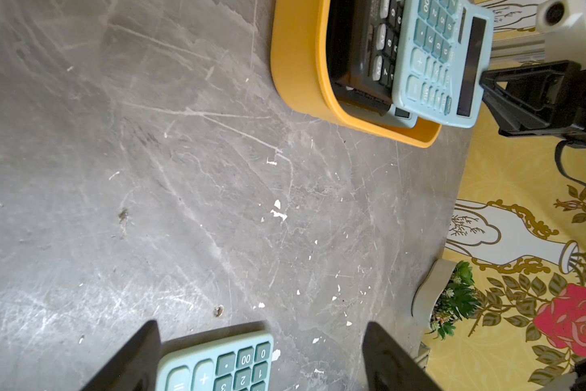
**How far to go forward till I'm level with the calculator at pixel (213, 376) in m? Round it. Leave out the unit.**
0.07

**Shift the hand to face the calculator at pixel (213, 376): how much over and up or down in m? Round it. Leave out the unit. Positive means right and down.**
-0.04, 0.14

